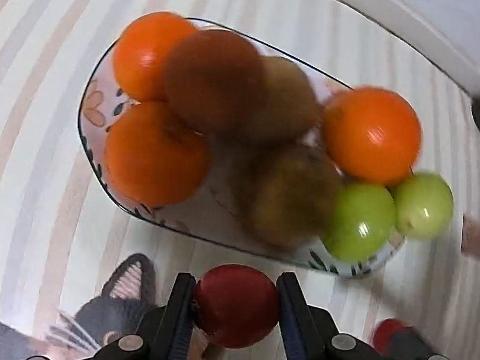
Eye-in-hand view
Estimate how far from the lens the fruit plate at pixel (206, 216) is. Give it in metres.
It's roughly 0.210 m from the lens.
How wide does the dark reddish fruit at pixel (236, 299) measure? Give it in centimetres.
That'd be about 2.9 cm.
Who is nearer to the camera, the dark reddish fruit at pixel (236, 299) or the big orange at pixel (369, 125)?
The dark reddish fruit, I think.
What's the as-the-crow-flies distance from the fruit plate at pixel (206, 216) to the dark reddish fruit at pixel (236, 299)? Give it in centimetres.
It's about 10.9 cm.
